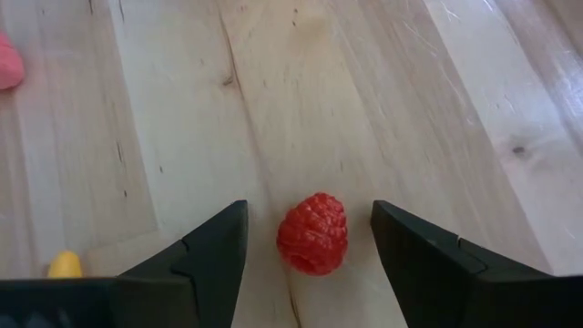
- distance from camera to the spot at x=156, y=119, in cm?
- I'd estimate 11.9 cm.
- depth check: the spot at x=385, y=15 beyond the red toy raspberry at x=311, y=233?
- Yes.
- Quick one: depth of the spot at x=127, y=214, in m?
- I'd estimate 0.112 m.
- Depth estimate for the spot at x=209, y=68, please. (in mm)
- 123 mm or so.
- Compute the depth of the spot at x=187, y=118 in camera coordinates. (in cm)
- It's about 11.9 cm away.
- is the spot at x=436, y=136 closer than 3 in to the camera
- No.
